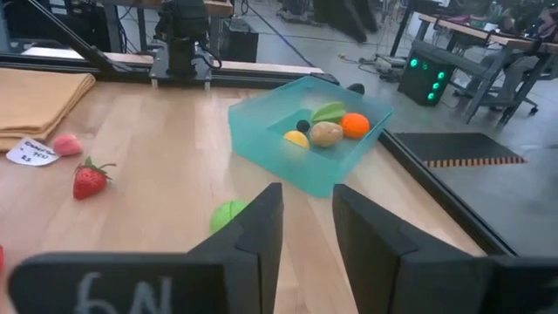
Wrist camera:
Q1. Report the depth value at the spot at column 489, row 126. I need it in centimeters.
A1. ~289.7 centimeters

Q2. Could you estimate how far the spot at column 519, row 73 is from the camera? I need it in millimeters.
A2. ~2913 millimeters

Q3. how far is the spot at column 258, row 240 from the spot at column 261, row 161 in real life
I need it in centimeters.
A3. ~34.9 centimeters

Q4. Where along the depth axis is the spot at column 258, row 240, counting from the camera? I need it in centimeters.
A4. ~6.5 centimeters

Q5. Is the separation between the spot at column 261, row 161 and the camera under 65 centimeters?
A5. yep

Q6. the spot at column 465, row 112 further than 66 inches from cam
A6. yep

